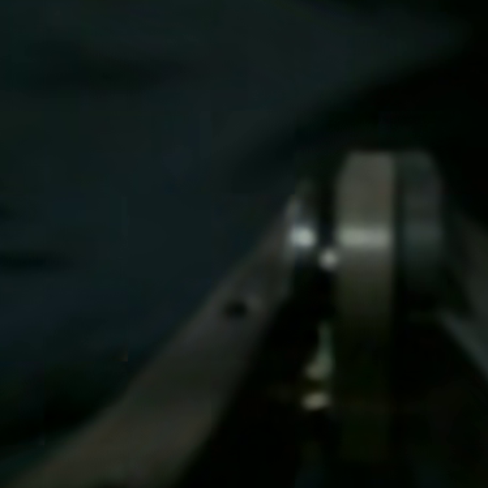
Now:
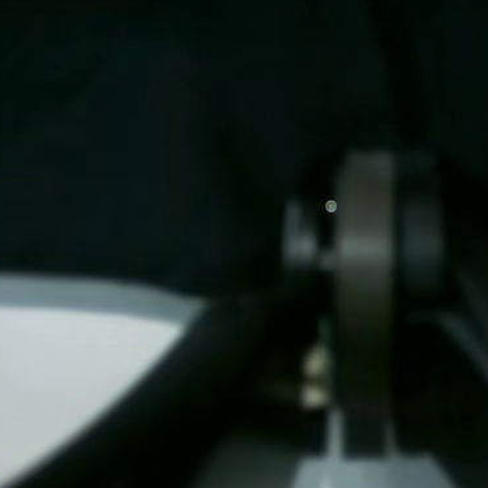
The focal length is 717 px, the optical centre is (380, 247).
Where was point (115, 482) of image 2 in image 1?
on the gripper
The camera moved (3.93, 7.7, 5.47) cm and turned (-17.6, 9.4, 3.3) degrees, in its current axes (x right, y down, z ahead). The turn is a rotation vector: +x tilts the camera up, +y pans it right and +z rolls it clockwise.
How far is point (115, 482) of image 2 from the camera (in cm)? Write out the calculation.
Same point in image 1: it moves with the camera, so can't triangulate
Depth by eye ≈ 5.9 cm
